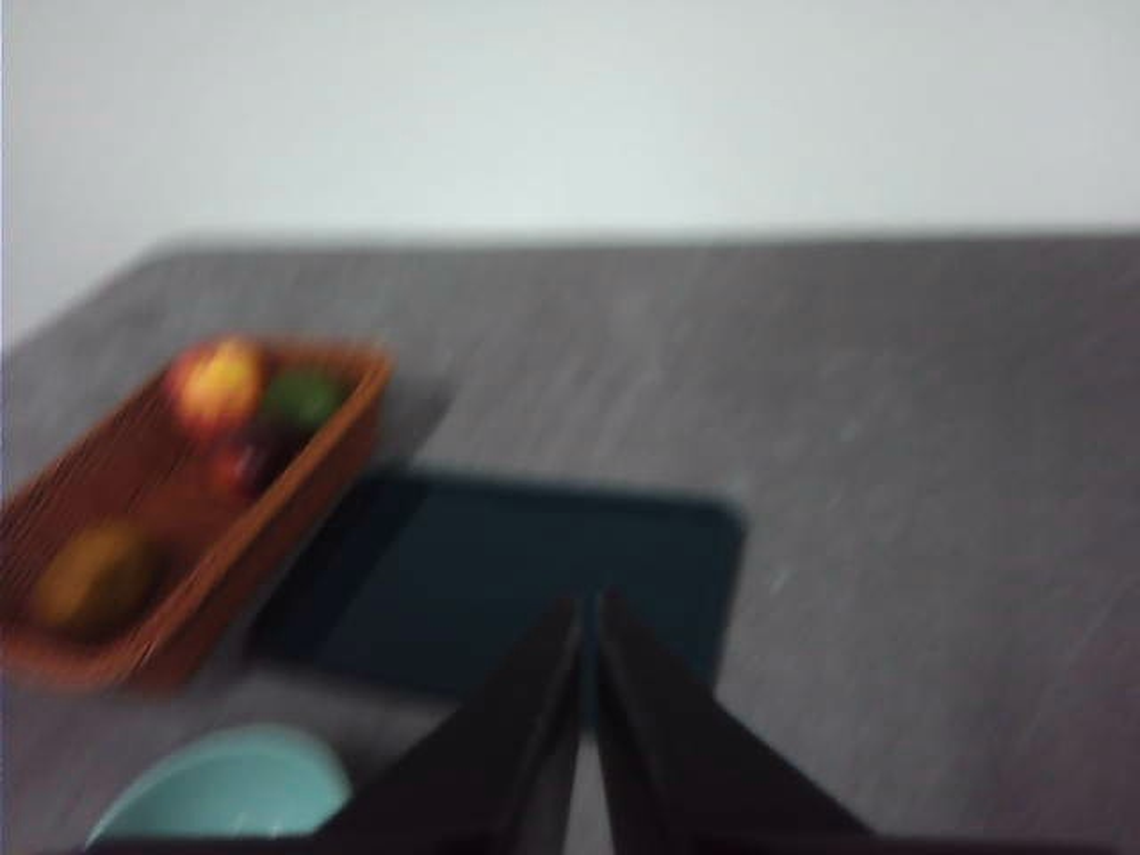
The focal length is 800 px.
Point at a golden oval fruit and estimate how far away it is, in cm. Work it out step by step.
Location: (89, 574)
Edges: (68, 543), (120, 626)
Size in the image = √((120 - 68)² + (626 - 543)²) = 98 px
True size ≈ 5.9 cm
Distance = focal length × true size / size in the image = 800 × 5.9 / 98 = 48.2 cm
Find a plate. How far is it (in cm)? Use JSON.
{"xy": [517, 578], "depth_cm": 47.5}
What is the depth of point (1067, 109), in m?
0.604
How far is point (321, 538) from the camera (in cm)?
53.1
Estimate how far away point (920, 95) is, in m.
0.630
